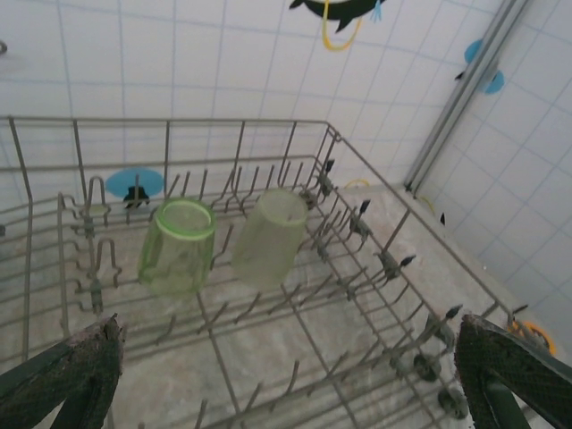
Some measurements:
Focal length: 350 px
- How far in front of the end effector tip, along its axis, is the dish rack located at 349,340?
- 26.9 centimeters forward.
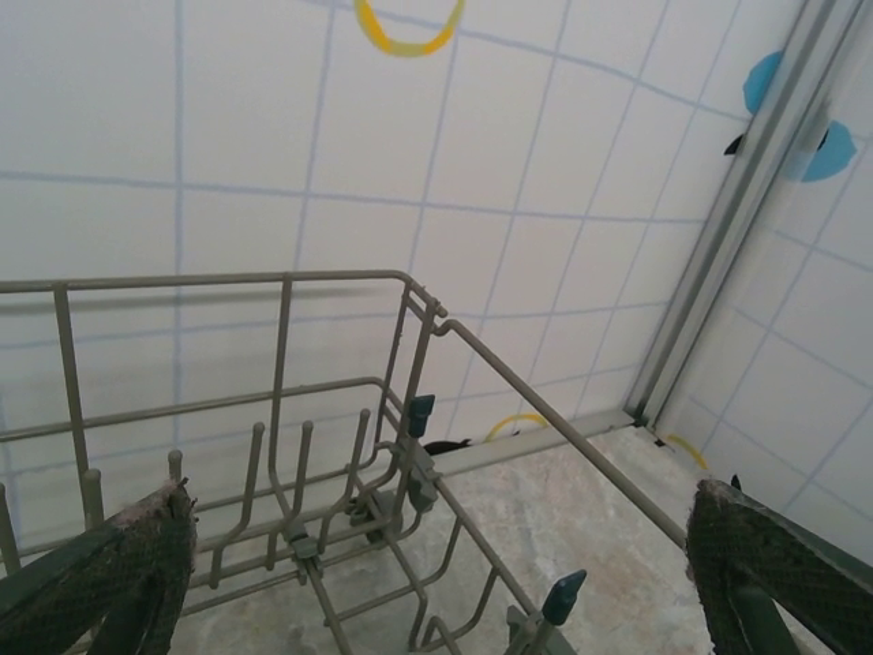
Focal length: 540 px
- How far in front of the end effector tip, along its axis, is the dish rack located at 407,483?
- 13.7 centimeters forward.
